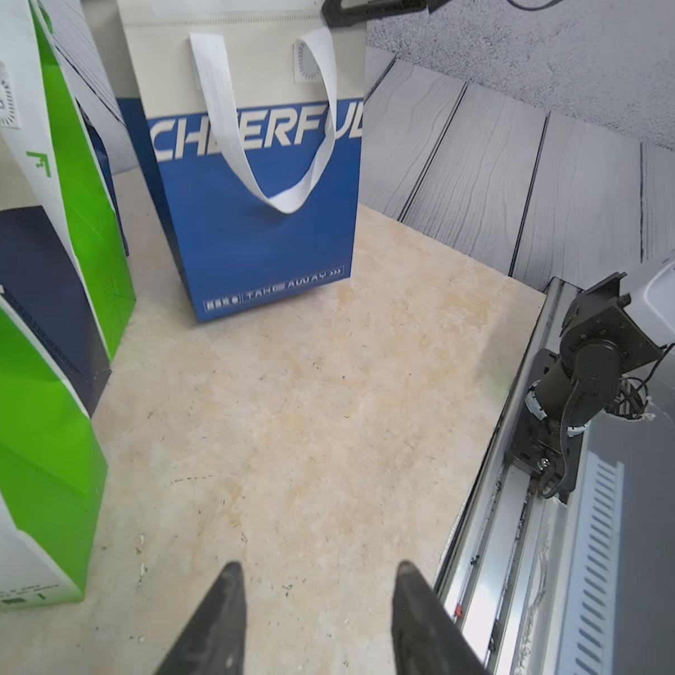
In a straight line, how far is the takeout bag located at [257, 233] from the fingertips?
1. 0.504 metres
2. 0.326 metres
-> 2
